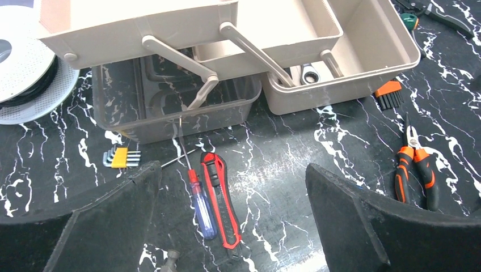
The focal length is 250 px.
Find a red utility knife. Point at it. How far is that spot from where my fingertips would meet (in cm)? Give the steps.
Where the fingertips would meet: at (232, 167), depth: about 14.9 cm
Red utility knife: at (214, 166), depth: about 37.4 cm
Ahead = object depth - fingertip depth = 37.4 - 14.9 = 22.5 cm
Right of the fingertips: about -3.0 cm
Down from the fingertips: about 2.6 cm
Total distance = sqrt(ahead^2 + right^2 + down^2) = sqrt(22.5^2 + (-3.0)^2 + 2.6^2) = 22.8 cm
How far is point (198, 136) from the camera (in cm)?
40.9
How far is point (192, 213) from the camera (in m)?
0.37
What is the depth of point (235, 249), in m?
0.34
